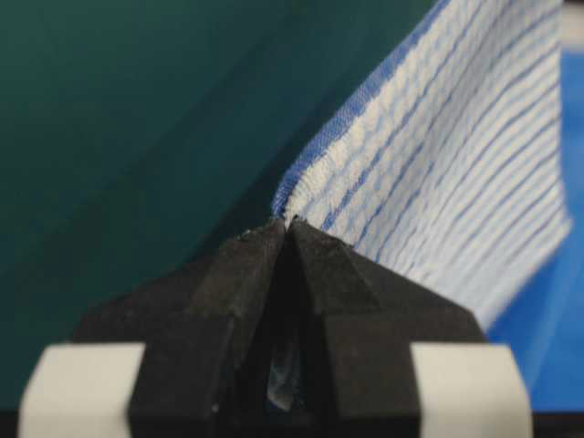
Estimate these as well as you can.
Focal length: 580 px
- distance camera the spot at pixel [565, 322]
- 40.7 centimetres or so.
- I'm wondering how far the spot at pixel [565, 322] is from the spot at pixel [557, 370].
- Best guess: 4.0 centimetres.
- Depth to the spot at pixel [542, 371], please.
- Somewhere near 38.4 centimetres.
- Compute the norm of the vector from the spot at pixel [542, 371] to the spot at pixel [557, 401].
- Roughly 2.3 centimetres.
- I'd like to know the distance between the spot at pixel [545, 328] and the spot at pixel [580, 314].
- Approximately 2.8 centimetres.
